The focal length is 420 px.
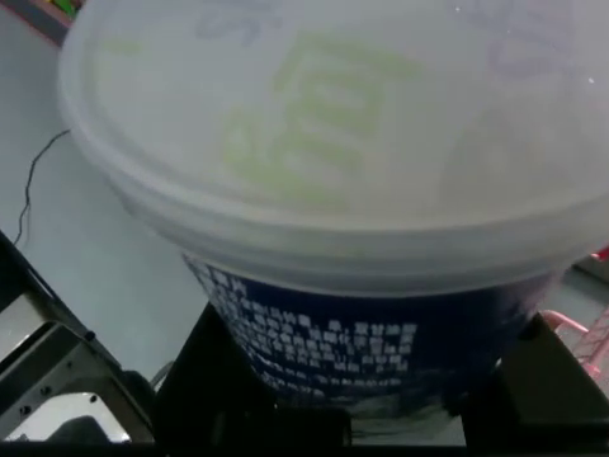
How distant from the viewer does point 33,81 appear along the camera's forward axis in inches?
71.61

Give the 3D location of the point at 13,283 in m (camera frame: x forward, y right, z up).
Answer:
(0.504, -0.344, -0.065)

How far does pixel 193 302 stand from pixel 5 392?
84.7 centimetres

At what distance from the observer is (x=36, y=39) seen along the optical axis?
189.9 centimetres

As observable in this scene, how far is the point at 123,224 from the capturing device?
4.801 feet

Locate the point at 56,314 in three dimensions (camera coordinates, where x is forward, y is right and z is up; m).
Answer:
(0.494, -0.288, -0.100)

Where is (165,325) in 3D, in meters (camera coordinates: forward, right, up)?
(1.312, -0.432, -0.303)

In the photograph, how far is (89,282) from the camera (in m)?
1.441

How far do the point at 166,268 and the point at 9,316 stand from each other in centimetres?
89.3

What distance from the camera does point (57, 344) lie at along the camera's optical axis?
19.02 inches

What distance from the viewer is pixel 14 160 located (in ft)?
5.601

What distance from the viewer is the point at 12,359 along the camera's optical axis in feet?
1.519

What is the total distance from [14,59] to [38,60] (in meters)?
0.146

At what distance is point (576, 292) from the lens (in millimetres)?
1055

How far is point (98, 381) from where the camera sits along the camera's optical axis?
47.0 cm

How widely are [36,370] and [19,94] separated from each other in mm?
1789
